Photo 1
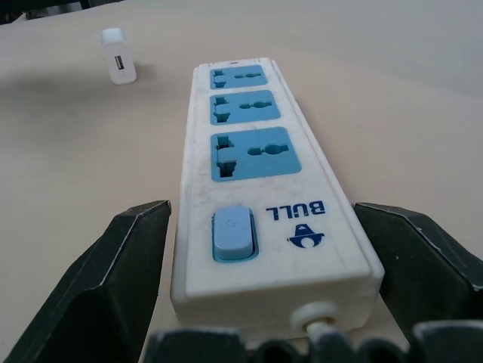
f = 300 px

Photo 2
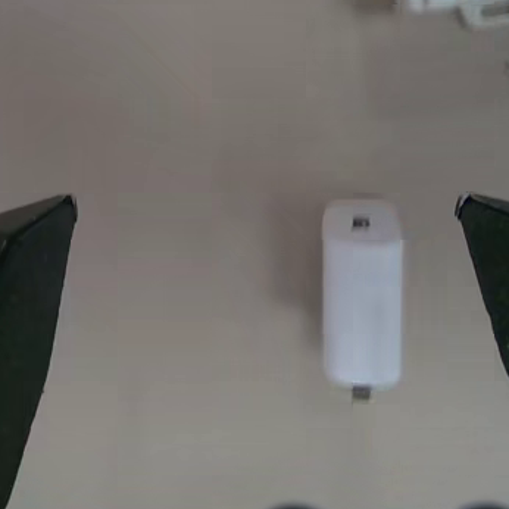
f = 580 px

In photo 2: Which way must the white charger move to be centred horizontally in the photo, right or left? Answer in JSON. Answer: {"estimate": "left"}
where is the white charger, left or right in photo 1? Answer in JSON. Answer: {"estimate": "left"}
